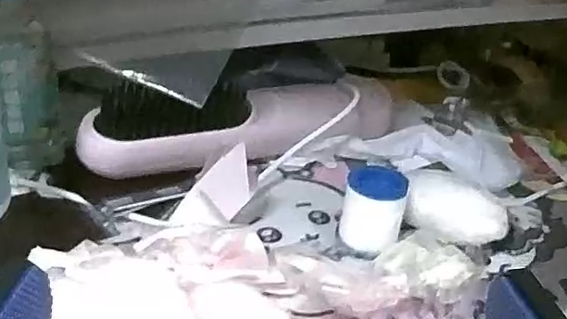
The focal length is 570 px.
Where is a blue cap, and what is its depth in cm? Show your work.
Location: (377, 182)
Opposite edges: (347, 184), (408, 184)
Size in the image = 408 - 347 = 61 px
Actual size: about 2.8 cm
Depth = focal length * actual size / size in the image = 570 * 2.8 / 61 = 26.2 cm
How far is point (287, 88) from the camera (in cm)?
34.0
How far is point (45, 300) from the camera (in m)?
0.11
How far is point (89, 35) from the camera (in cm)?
30.8
